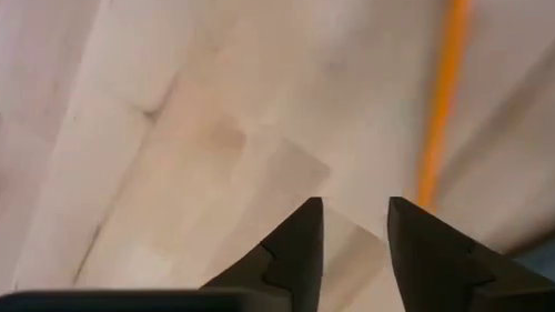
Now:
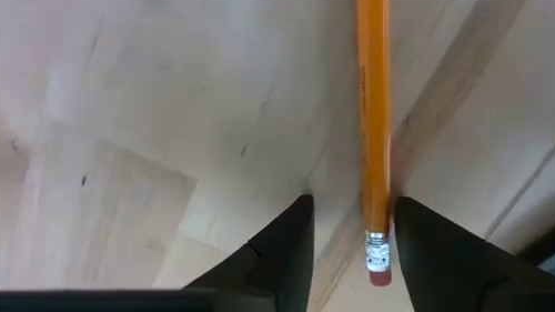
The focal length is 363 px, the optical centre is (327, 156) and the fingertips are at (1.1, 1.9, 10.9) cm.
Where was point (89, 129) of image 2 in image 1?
[281, 129]
